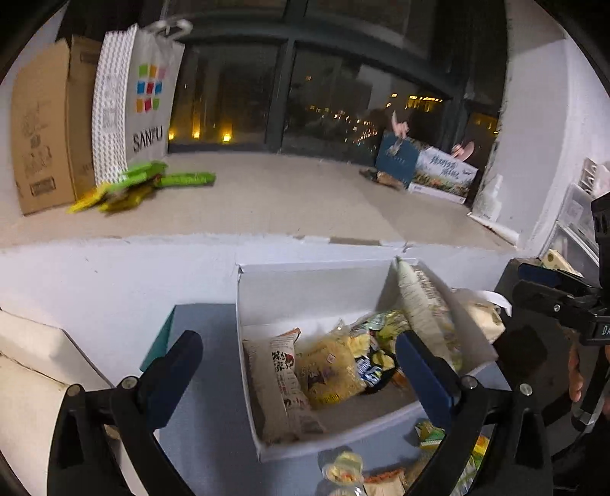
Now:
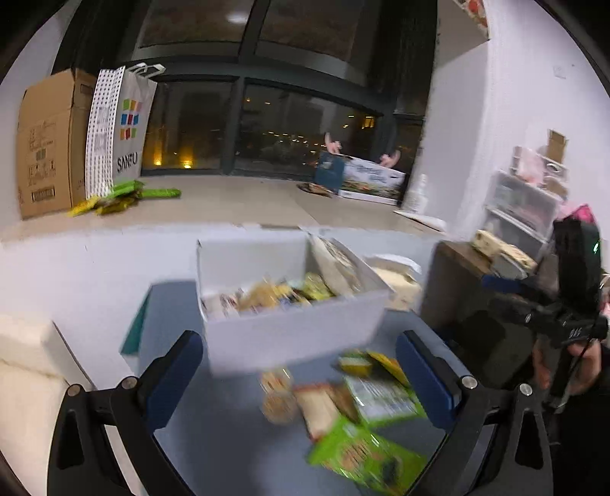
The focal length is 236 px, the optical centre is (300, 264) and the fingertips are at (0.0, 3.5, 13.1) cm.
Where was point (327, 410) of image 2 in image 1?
out of view
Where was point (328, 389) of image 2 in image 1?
[401, 474]
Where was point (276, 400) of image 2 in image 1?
out of view
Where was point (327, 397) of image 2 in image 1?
[399, 483]
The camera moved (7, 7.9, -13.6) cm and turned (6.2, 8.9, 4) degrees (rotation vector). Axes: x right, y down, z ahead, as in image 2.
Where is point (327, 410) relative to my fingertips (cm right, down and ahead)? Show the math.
Match in image 1: out of view, so can't triangulate
Estimated depth ≈ 26.5 cm
Right of the camera ≈ 3.5 cm
Down from the camera ≈ 19.2 cm
Offset = (right, down, depth) - fingertips = (3.5, 19.2, 26.5) - (0.0, 3.5, 13.1) = (3.5, 15.7, 13.4) cm
Would the fingertips close on that exact spot? no
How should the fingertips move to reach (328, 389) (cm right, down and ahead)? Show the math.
Match in image 1: (401, 474)
Lens distortion: too large to triangulate
Estimated depth ≈ 29.7 cm
Right of the camera ≈ 3.8 cm
Down from the camera ≈ 17.6 cm
Offset = (right, down, depth) - fingertips = (3.8, 17.6, 29.7) - (0.0, 3.5, 13.1) = (3.8, 14.1, 16.6) cm
Would the fingertips close on that exact spot? no
